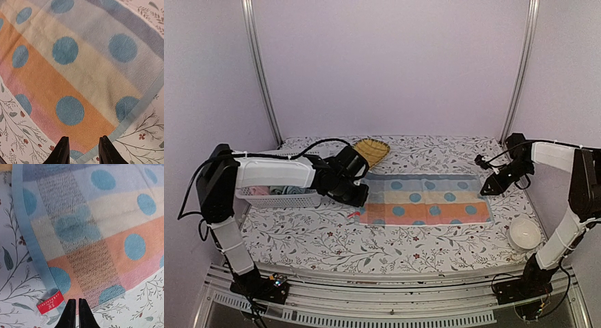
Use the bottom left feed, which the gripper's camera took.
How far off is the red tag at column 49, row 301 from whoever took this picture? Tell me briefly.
0.139 m.
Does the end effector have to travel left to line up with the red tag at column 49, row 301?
yes
